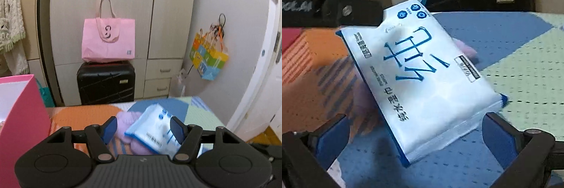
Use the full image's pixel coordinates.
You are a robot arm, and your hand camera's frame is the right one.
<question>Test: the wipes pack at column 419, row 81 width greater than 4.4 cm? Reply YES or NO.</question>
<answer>YES.</answer>
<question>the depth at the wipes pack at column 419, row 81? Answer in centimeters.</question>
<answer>18.8 cm.</answer>
